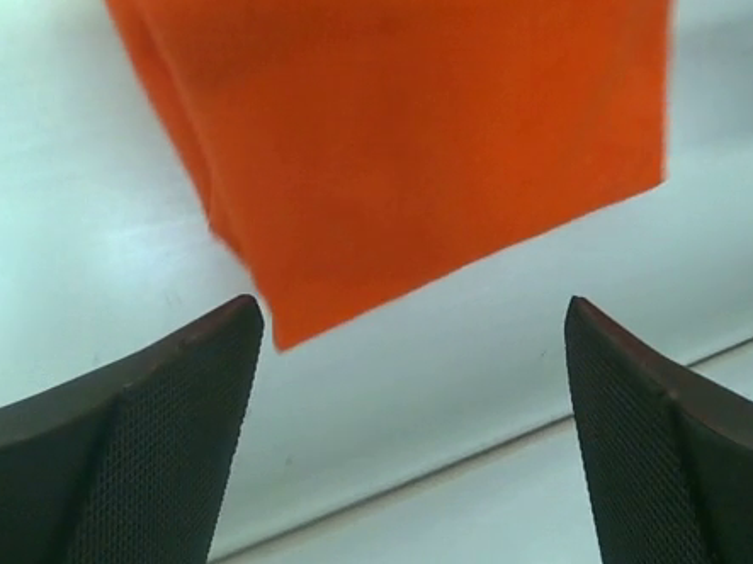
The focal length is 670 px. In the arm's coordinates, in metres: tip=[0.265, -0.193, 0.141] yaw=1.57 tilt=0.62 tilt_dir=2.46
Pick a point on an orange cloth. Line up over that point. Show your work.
Orange cloth: at (391, 21)
Going straight down, the gripper lands at: (306, 175)
Error right in the picture ≈ 0.033 m
Error up in the picture ≈ 0.050 m
Picture right, in the arm's axes = (cos(yaw), sin(yaw)) = (cos(1.57), sin(1.57)) = (0.001, 1.000)
Picture up, in the arm's axes = (-sin(yaw), cos(yaw)) = (-1.000, 0.001)
Move = error right × picture right + error up × picture up = 0.033 × (0.001, 1.000) + 0.050 × (-1.000, 0.001) = (-0.050, 0.033) m
Goal = tip + move = (0.265, -0.193) + (-0.050, 0.033) = (0.215, -0.160) m
Distance to move = √((-0.050)² + 0.033²) = 0.060 m
Lined up before moving (within 0.02 m)? 0.060 ≥ 0.02, so no
